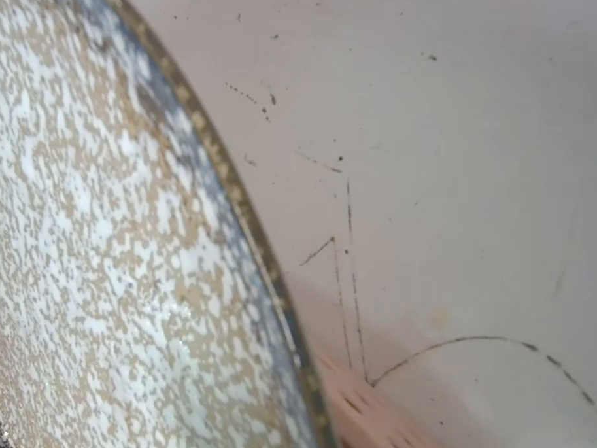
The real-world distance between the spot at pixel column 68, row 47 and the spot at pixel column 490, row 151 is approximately 0.14 m.
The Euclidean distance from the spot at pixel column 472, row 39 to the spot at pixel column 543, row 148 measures 0.05 m.
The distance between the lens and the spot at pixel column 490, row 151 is 0.17 m.
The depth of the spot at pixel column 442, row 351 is 0.16 m.
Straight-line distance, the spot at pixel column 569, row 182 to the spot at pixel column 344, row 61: 0.09 m.
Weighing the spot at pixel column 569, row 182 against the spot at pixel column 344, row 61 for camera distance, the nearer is the spot at pixel column 569, row 182.
